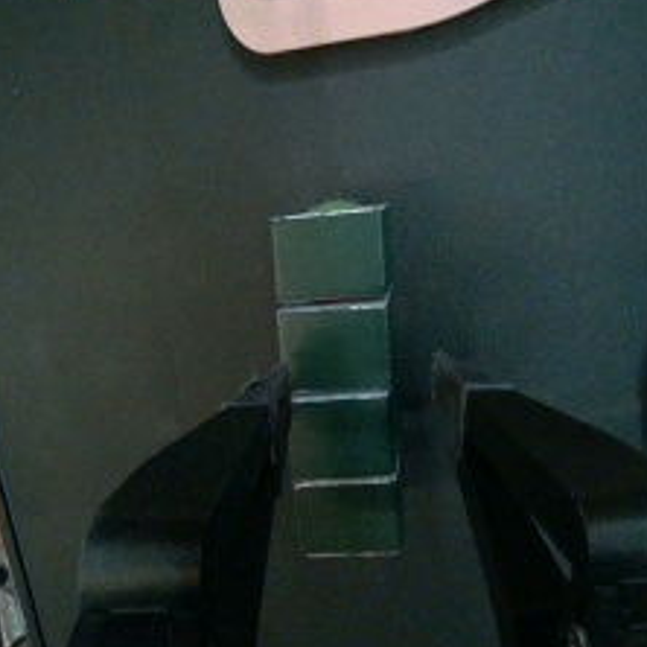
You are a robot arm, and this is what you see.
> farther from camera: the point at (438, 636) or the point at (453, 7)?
Probably the point at (438, 636).
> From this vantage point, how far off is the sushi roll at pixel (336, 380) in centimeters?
14.4 centimetres or so.
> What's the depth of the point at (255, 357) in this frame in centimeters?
Looks like 20.0 centimetres.
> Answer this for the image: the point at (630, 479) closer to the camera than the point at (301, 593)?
Yes
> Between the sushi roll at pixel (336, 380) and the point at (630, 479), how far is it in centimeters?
Somewhere around 8.4 centimetres.
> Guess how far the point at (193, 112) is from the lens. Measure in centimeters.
Depth: 19.2 centimetres.
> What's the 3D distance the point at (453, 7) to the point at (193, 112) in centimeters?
10.7 centimetres
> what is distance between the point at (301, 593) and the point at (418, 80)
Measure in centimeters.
Close to 17.2 centimetres.
